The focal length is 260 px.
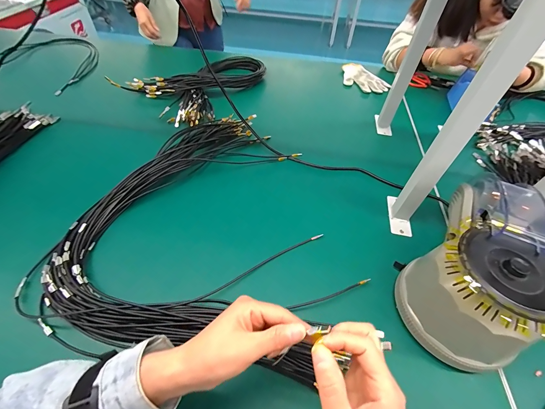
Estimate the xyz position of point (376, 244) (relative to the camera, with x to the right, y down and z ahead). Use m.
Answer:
(0.196, 0.074, 0.481)

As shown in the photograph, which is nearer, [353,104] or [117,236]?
[117,236]

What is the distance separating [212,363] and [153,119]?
774 mm

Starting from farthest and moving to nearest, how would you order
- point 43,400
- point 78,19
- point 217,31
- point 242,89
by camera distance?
point 78,19
point 217,31
point 242,89
point 43,400

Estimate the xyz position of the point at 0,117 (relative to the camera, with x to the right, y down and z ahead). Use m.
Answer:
(-0.707, -0.225, 0.668)

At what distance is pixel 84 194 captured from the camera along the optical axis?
2.788 feet

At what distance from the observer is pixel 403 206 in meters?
0.49

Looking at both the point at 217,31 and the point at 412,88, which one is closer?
the point at 412,88

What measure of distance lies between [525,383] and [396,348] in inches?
6.54

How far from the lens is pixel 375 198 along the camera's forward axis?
0.55 m

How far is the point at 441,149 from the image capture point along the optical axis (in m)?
0.38

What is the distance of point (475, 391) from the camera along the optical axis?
0.34 meters

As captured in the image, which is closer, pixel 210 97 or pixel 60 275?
pixel 60 275

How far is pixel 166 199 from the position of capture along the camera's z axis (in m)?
0.54

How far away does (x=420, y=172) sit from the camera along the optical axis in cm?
43.5

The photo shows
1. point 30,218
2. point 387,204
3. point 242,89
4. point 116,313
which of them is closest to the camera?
point 116,313

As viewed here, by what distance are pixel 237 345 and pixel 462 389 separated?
1.108 feet

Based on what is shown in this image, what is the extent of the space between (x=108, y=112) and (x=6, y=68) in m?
0.45

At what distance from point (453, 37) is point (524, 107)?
0.34 metres

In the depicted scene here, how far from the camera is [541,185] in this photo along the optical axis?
1.363 ft

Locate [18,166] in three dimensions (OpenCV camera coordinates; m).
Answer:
(-0.629, -0.095, 0.637)

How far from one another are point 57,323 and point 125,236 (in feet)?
0.54

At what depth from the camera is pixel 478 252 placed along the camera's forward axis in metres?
0.31
